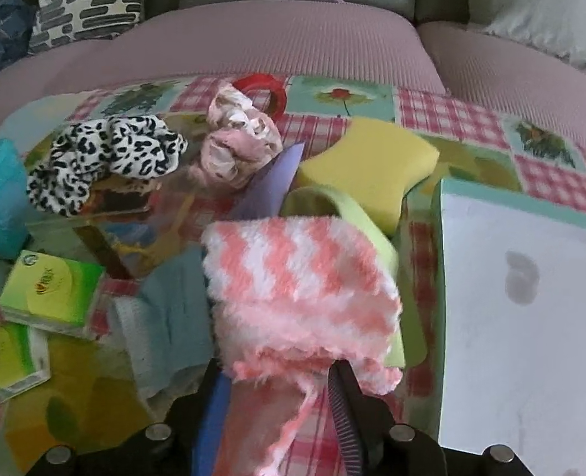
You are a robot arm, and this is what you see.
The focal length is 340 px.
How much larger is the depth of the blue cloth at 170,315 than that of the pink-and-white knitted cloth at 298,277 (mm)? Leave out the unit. 39
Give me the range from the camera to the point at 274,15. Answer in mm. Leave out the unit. 582
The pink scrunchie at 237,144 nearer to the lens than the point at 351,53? Yes.
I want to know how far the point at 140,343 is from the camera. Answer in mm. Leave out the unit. 166
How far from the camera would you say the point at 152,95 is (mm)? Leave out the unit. 373
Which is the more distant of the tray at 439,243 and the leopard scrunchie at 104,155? tray
